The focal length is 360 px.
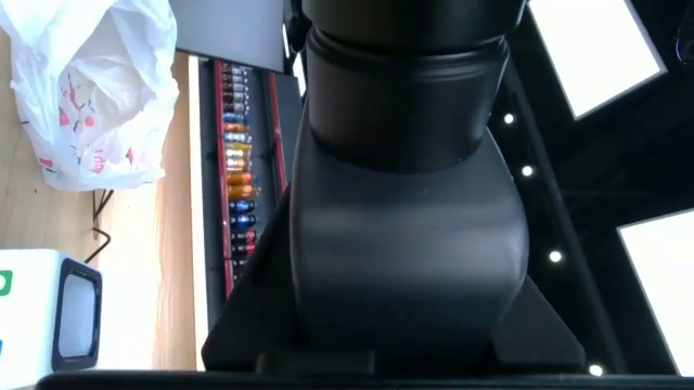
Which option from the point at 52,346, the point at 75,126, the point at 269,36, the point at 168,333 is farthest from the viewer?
the point at 269,36

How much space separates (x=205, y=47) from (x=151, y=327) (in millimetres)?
603

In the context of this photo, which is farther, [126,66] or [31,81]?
[126,66]

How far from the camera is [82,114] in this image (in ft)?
1.772

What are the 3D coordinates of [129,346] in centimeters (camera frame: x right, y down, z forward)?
(-38.6, 27.2, 62.3)

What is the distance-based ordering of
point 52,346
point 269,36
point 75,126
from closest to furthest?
point 52,346 → point 75,126 → point 269,36

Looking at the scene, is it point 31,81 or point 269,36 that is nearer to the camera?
point 31,81

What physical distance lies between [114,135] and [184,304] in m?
0.337

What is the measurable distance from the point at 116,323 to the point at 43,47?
0.535m

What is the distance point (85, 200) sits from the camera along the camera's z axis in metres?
0.595

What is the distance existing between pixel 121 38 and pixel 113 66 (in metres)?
0.060

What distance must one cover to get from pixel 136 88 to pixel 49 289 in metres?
0.399

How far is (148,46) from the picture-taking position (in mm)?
504

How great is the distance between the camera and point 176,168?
0.775 meters

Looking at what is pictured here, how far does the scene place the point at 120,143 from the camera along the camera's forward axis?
0.552 metres

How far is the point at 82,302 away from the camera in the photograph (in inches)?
12.69

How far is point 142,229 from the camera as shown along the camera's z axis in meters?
0.706

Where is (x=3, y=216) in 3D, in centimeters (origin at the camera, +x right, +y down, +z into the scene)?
(-33.5, 2.2, 34.3)

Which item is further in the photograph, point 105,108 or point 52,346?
point 105,108

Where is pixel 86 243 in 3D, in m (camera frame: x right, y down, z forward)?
(-0.440, 0.084, 0.593)

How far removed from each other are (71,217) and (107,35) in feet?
0.901

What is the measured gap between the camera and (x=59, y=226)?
0.482 meters

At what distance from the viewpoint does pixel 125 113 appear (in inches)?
21.89
